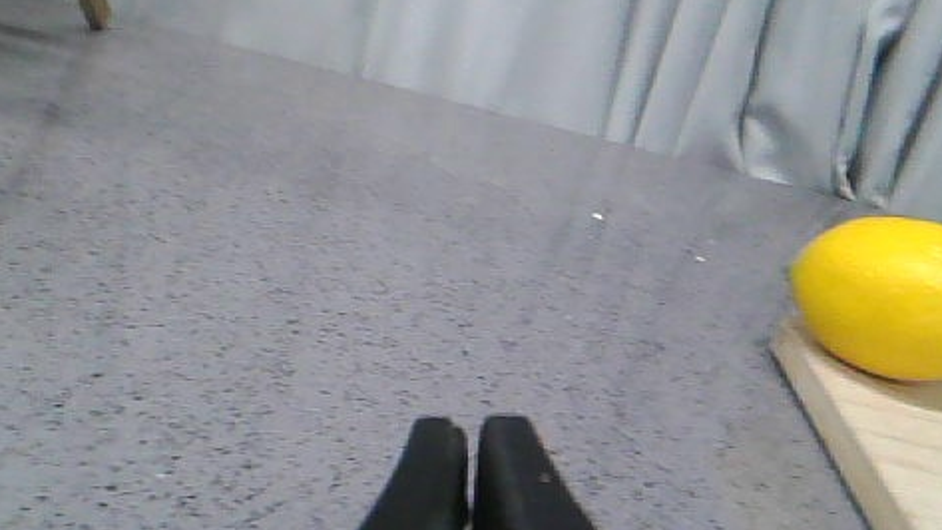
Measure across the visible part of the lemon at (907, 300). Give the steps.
True size: about 6.6 cm
Endpoints: (907, 218), (907, 381)
Apparent size = 381 - 218 = 163 px
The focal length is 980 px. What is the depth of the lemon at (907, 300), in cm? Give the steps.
Distance from the camera = focal length * true size / apparent size = 980 * 6.6 / 163 = 39.7 cm
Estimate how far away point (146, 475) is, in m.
0.271
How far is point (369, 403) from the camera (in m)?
0.332
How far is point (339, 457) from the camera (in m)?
0.301
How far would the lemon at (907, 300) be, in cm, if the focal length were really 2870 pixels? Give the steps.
Distance from the camera = focal length * true size / apparent size = 2870 * 6.6 / 163 = 116.2 cm
